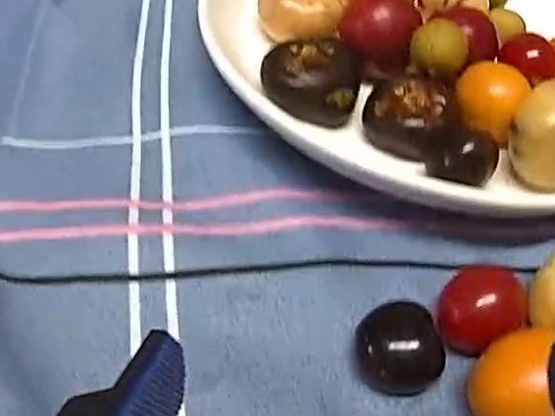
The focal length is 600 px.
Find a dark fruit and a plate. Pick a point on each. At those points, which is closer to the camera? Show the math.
Dark fruit: at (306, 76), depth ≈ 24.9 cm
Plate: at (551, 0), depth ≈ 36.7 cm
Depths: 24.9 < 36.7
Answer: dark fruit
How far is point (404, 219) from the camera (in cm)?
24.3
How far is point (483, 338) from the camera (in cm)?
19.2
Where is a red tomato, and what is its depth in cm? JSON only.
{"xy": [480, 306], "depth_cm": 19.3}
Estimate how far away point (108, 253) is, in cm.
20.6
